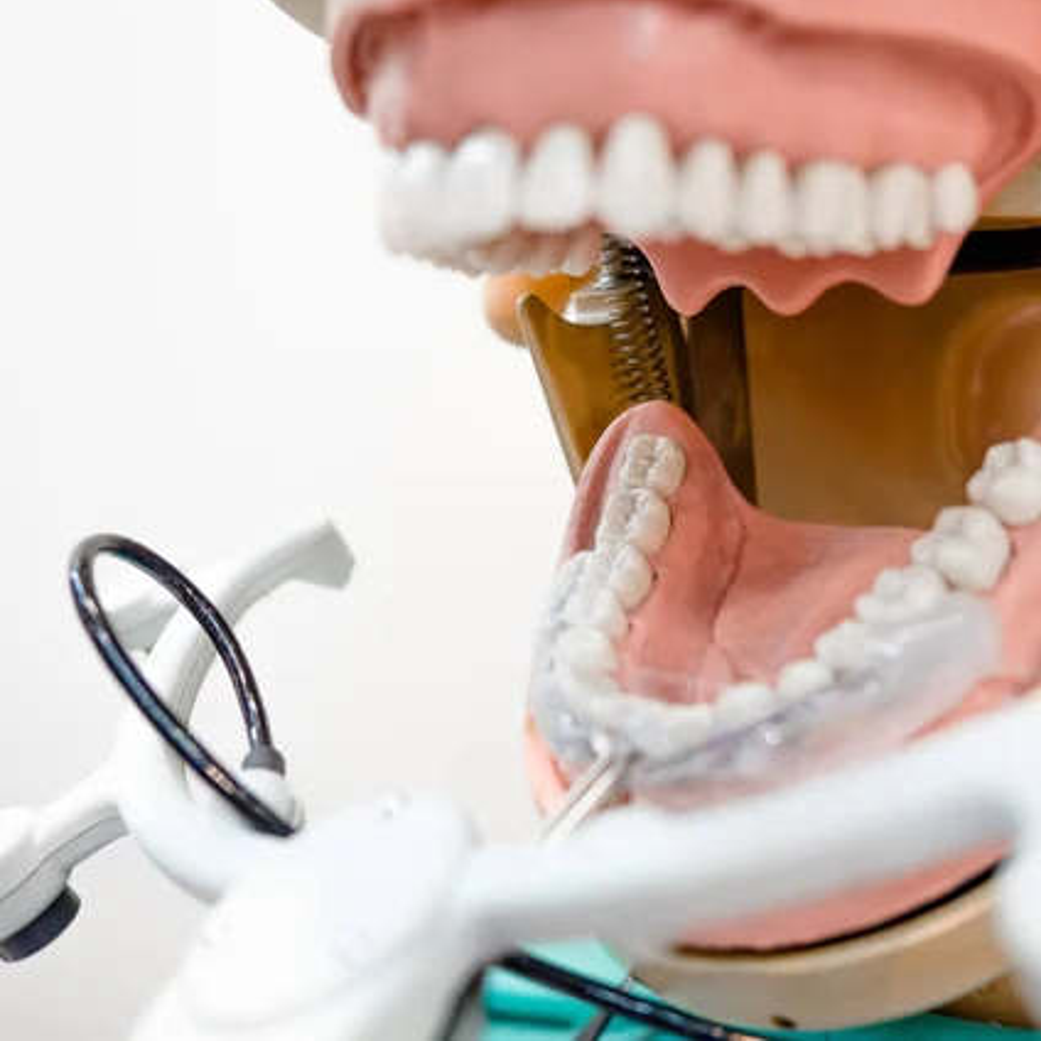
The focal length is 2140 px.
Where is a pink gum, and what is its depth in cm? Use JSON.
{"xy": [1037, 654], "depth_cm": 20.6}
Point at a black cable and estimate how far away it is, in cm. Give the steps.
Pixel: (146, 691)
Endpoints: (92, 538), (283, 835)
Size in pixels = √((283 − 92)² + (835 − 538)²) = 353 px
Real size ≈ 3.5 cm
Distance = focal length × real size ÷ size in pixels = 2140 × 3.5 ÷ 353 = 21.2 cm
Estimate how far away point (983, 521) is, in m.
0.21
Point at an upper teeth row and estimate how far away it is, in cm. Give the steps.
Pixel: (656, 197)
Endpoints: (381, 197), (975, 202)
Size in pixels = √((975 − 381)² + (202 − 197)²) = 594 px
Real size ≈ 5.3 cm
Distance = focal length × real size ÷ size in pixels = 2140 × 5.3 ÷ 594 = 19.1 cm
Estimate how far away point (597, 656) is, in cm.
21.7
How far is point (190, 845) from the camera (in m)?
0.20
